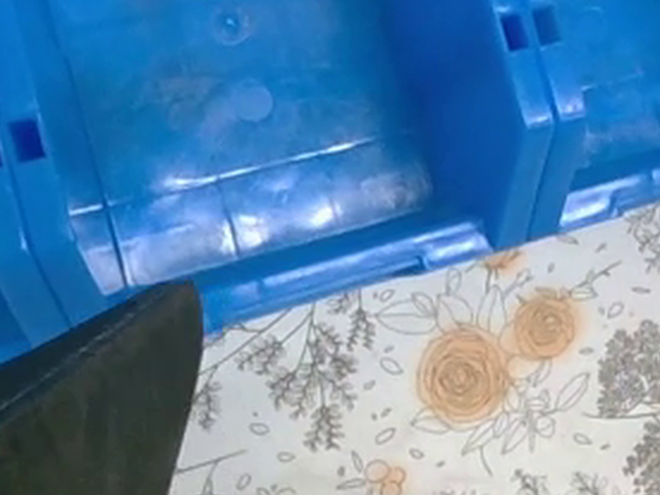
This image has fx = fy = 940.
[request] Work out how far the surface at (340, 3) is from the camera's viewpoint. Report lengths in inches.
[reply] The camera is 15.1 inches from the surface at (340, 3).
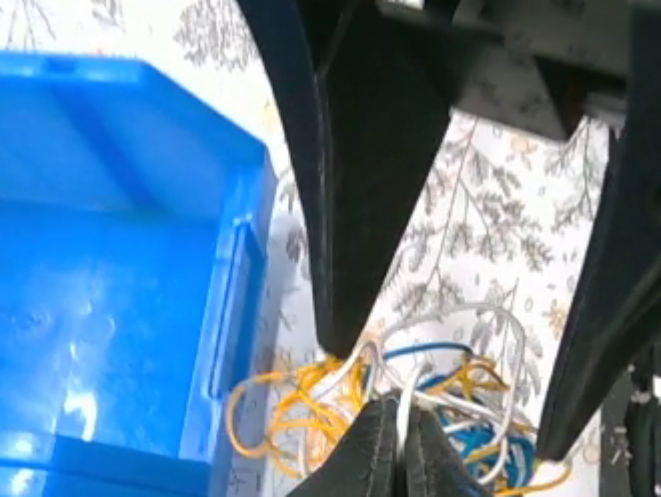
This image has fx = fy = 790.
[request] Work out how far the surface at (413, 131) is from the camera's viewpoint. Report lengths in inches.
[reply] The camera is 8.6 inches from the surface at (413, 131).
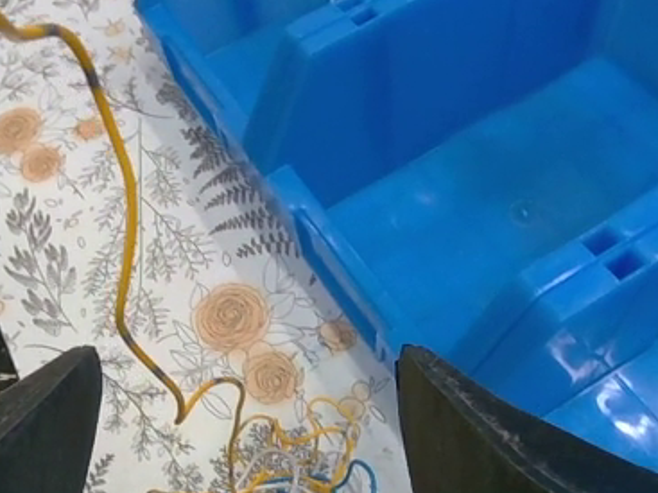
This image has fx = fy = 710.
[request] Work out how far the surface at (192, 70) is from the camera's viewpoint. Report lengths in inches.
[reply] The camera is 15.4 inches from the surface at (192, 70).
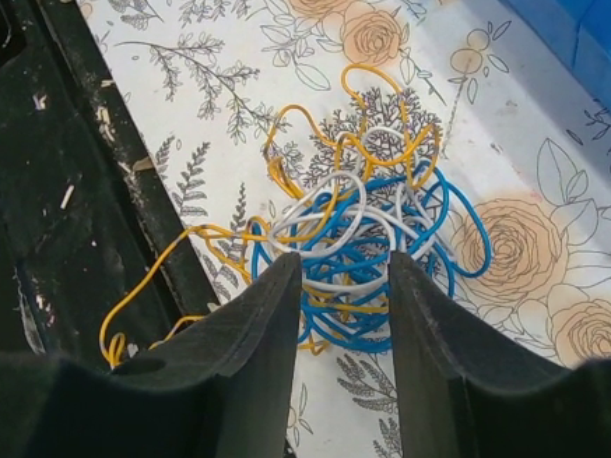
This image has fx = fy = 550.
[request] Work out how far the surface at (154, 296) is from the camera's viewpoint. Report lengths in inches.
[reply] The camera is 10.0 inches from the surface at (154, 296).
